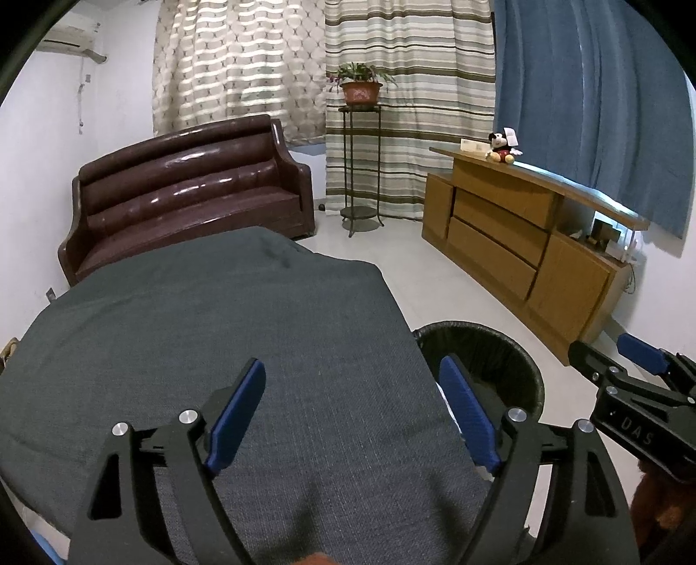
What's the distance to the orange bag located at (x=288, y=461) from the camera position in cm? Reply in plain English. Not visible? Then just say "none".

none

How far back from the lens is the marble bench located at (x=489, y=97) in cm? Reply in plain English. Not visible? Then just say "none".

none

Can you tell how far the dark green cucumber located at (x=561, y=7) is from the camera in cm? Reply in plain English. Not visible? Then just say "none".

none

